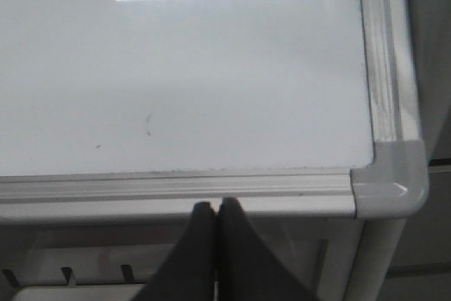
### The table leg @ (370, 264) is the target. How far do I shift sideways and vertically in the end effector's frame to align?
right: 9.6 cm; down: 10.8 cm

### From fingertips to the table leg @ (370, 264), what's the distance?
18.5 cm

